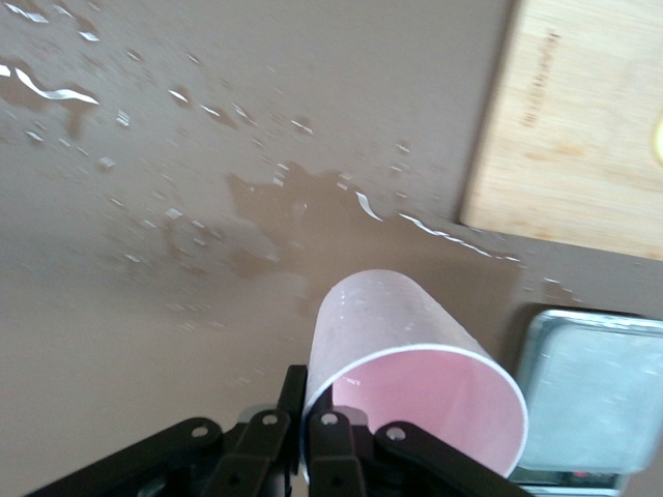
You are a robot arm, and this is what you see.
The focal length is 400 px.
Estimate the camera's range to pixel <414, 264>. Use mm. 344mm.
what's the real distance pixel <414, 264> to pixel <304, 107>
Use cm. 15.7cm.
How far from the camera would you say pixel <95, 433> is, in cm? 34.9cm.
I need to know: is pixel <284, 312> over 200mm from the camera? Yes.
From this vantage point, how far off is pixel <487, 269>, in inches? 13.9in.
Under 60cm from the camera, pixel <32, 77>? Yes.
